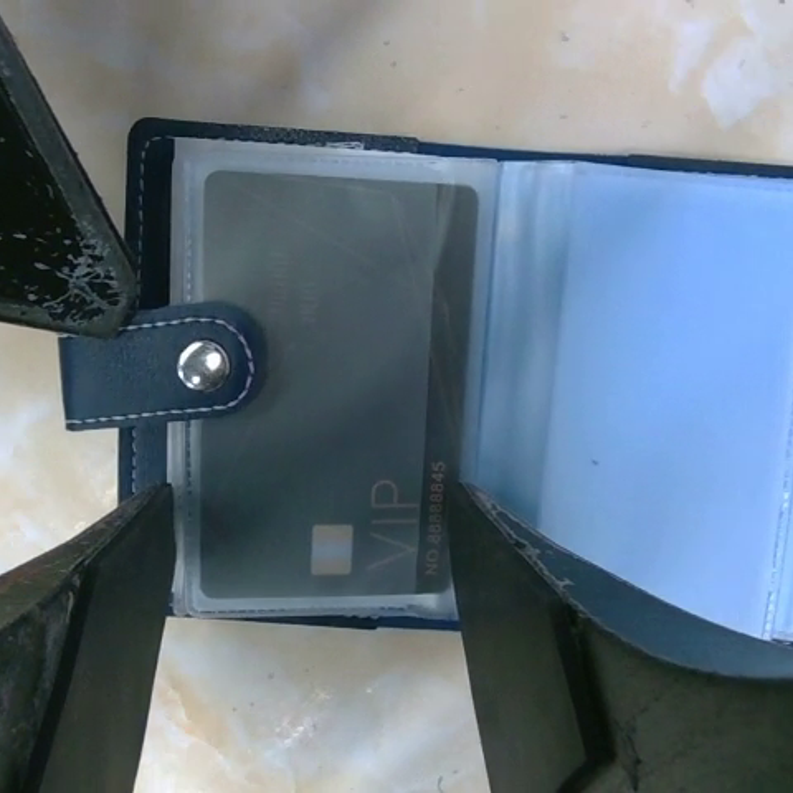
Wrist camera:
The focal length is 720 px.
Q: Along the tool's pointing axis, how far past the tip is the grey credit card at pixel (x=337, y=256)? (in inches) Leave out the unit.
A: 1.3
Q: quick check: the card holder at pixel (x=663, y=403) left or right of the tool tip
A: right
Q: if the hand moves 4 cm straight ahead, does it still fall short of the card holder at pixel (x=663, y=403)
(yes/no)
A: no
